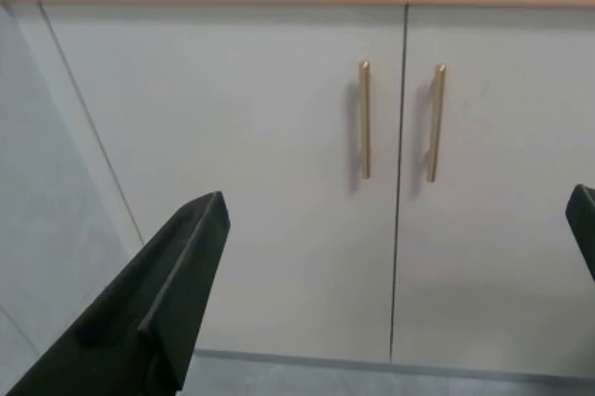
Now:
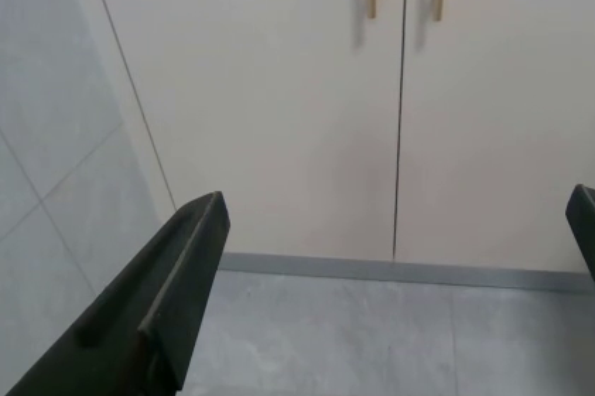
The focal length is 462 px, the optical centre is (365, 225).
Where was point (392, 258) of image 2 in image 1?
[388, 360]
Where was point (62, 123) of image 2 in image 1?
[61, 274]
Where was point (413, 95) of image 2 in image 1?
[408, 233]
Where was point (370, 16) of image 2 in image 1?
[365, 175]
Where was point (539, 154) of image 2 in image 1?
[534, 283]
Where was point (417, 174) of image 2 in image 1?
[413, 295]
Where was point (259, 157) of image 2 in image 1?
[256, 278]
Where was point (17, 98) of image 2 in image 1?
[15, 269]
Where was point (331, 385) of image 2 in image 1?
out of view
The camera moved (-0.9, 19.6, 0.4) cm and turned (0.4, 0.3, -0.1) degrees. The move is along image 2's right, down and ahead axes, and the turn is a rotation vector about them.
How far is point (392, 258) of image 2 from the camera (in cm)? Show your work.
In image 1: (388, 360)
Lens distortion: small
Without the rotation = (388, 360) rotated by (-0.4, -0.3, 0.1) degrees = (385, 364)
Disparity in y = 364 - 258 = 106 px
Pixels from centre = 364 - 225 = 139 px
Depth = (focal length × move down - pixels from centre × move ahead) / disparity = (462 × 19.6 - 139 × 0.4) / 106 = (9055.2 - 55.6) / 106 = 8999.6 / 106 = 84.9 cm
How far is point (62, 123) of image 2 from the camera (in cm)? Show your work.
In image 1: (61, 274)
Lens distortion: small
Without the rotation = (61, 274) rotated by (-0.4, -0.3, 0.1) degrees = (57, 277)
Disparity in y = 277 - 123 = 154 px
Pixels from centre = 277 - 225 = 52 px
Depth = (focal length × move down - pixels from centre × move ahead) / disparity = (462 × 19.6 - 52 × 0.4) / 154 = (9055.2 - 20.8) / 154 = 9034.4 / 154 = 58.7 cm
